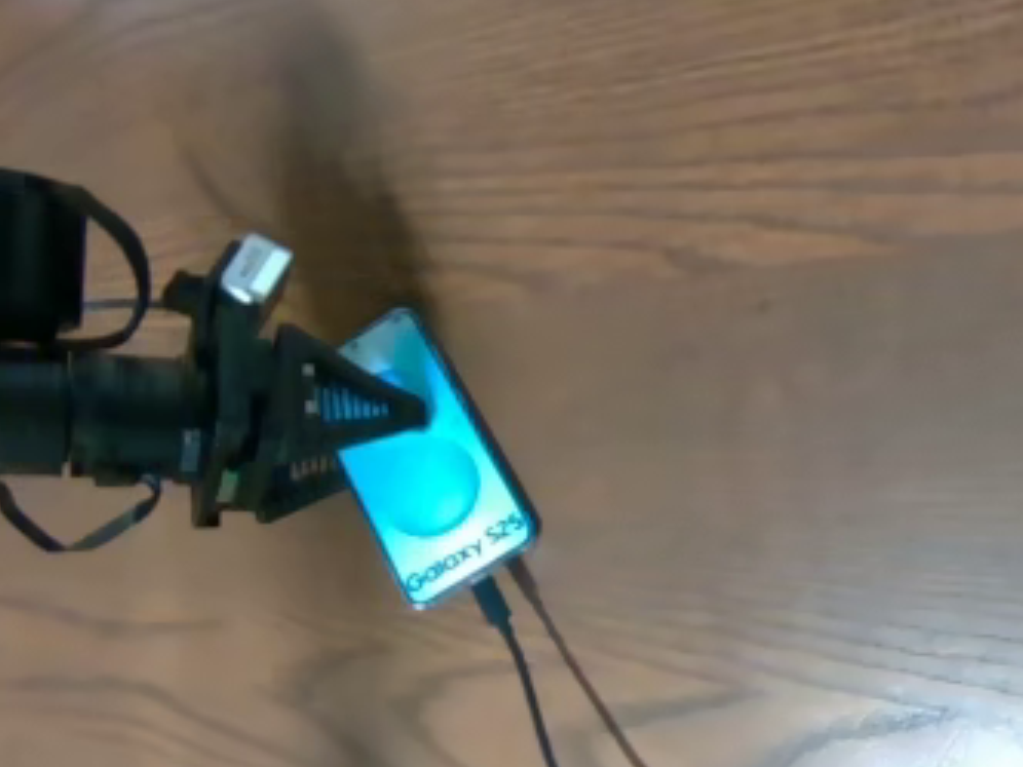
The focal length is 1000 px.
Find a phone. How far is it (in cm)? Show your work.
Pixel: (436, 488)
Endpoints: (356, 491), (481, 419)
Apparent span = √((481 − 356)² + (491 − 419)²) = 144 px
Real span ≈ 7.5 cm
Distance from the camera = focal length × real span / apparent span = 1000 × 7.5 / 144 = 52.1 cm
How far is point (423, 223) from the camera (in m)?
0.526
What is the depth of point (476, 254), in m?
0.507
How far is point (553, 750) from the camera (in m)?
0.486
